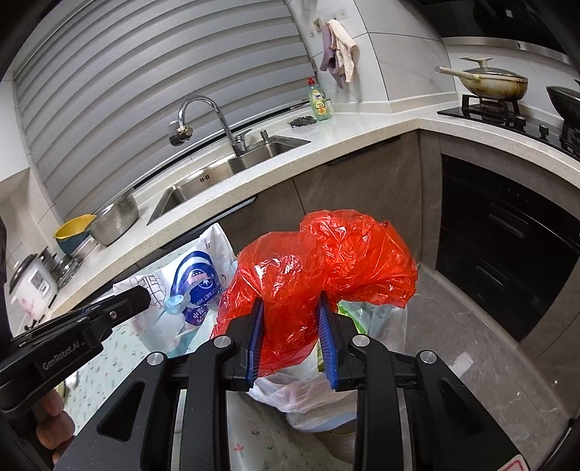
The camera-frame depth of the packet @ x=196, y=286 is 156 mm.
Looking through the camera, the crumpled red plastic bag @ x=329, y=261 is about 127 mm away.
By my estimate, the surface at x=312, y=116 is 997 mm from the camera.
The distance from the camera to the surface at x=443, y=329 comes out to 781 mm.
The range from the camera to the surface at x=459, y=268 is 771 mm.
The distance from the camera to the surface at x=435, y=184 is 709 mm.
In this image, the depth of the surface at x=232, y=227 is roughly 589 mm.
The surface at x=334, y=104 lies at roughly 1001 mm from the camera.
